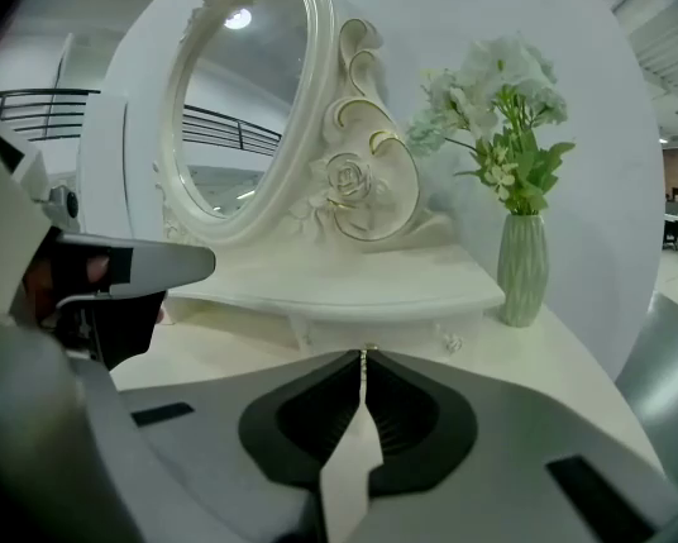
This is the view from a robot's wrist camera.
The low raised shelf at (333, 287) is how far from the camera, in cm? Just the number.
16
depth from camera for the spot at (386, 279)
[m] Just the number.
0.16
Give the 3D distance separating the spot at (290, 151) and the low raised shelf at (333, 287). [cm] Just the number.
20
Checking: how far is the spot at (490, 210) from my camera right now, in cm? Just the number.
21
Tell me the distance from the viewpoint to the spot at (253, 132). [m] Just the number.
3.53
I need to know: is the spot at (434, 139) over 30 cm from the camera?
no
